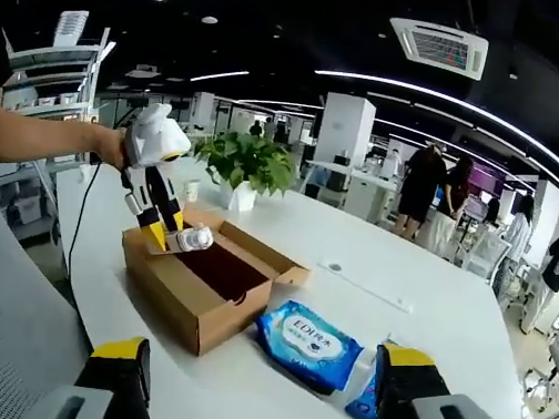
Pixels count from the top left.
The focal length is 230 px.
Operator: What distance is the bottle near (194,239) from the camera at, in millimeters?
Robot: 292 millimeters
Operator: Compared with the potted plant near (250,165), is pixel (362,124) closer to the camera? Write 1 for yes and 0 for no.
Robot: 0
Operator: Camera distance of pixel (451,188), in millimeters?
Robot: 2221 millimeters
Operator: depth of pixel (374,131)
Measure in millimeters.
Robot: 6136 millimeters
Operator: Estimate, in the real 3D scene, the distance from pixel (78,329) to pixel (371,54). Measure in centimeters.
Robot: 406.6 centimeters
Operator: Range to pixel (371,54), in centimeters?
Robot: 283.1 centimeters
